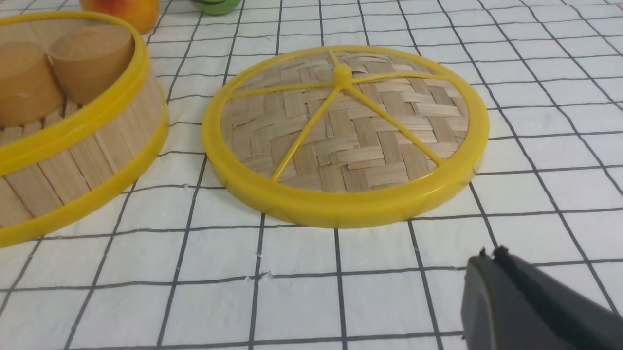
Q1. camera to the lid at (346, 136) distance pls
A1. approximately 30.7 cm

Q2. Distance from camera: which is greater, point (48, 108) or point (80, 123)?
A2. point (48, 108)

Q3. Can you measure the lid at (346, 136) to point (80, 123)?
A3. approximately 17.0 cm

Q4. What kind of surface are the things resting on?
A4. They are resting on a white tiled surface with dark grid lines.

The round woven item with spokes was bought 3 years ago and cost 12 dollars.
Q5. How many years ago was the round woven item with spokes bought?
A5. It was bought 3 years ago.

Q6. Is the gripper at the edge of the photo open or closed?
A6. It looks closed.

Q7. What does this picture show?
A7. A round woven lid with a yellow rim lies on a white tiled surface next to a yellow-rimmed basket holding brown objects, with a dark gripper at the lower right.

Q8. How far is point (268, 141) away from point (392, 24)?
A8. approximately 26.6 cm

